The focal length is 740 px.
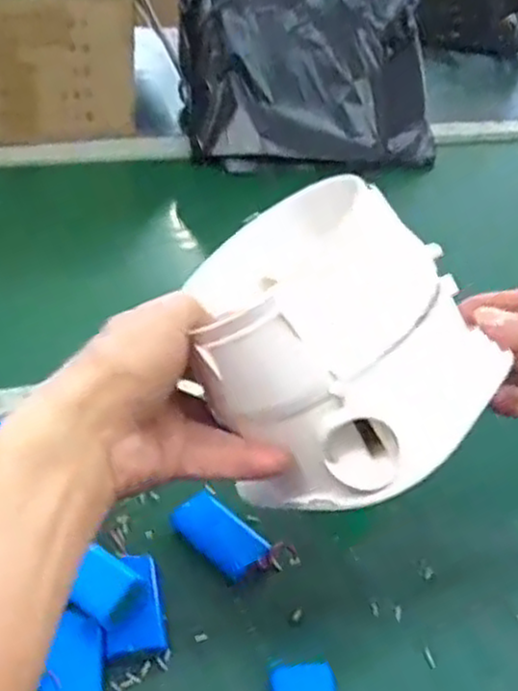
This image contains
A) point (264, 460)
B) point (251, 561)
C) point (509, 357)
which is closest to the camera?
point (264, 460)

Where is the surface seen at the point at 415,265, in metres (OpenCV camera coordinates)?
(0.072, -0.036, 0.348)

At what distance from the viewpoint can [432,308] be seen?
0.349m

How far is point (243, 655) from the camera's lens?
449mm

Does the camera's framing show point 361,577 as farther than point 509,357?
Yes

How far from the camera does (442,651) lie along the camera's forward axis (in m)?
0.461

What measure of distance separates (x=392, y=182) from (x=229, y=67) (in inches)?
11.82

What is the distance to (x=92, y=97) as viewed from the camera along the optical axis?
920mm

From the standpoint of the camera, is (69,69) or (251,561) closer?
(251,561)

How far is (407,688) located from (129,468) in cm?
26.0

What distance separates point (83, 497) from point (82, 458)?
0.052 ft

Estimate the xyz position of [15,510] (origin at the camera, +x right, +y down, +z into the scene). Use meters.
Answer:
(-0.085, 0.058, 0.254)

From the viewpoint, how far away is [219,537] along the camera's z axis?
19.51 inches

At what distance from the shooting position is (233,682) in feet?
1.426

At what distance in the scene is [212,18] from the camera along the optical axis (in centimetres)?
92.2

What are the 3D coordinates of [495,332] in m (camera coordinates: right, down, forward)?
(0.117, -0.006, 0.369)

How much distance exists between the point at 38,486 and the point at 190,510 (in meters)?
0.258

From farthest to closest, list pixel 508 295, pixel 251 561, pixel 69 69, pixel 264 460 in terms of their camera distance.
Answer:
pixel 69 69 > pixel 251 561 > pixel 508 295 > pixel 264 460

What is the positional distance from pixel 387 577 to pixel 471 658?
0.075 meters

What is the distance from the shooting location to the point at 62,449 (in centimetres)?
27.0

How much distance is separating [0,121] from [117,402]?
0.704 metres

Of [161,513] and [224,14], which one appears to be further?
[224,14]

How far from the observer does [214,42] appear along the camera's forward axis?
0.923m
